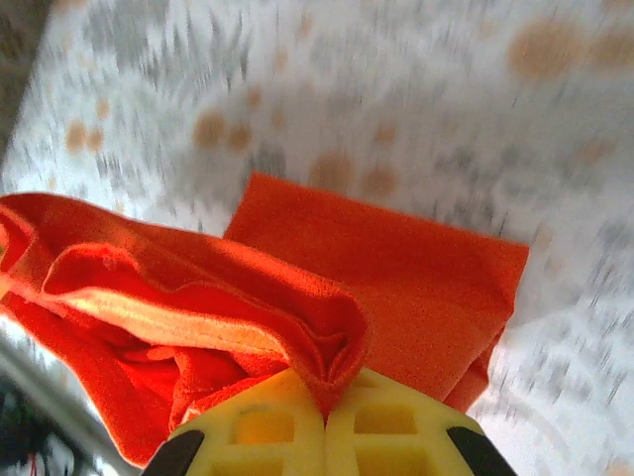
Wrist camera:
Question: I want the one farther from the camera, the spot at 448,327 or the spot at 203,224.
Answer: spot at 203,224

Question: What depth does the camera see the spot at 528,434 at, in mm?
Answer: 240

Question: Who's farther from the camera here, the spot at 550,436 or the spot at 424,156?
Answer: spot at 424,156

Question: Taking depth into account, what's the distance between the spot at 448,327 and the spot at 550,436, in mm?
Answer: 90

Question: How far does the spot at 403,218 lie from the point of view of this shot, in mm?
Answer: 285

Question: depth from camera for the spot at 395,70
In mm, please.
Answer: 307

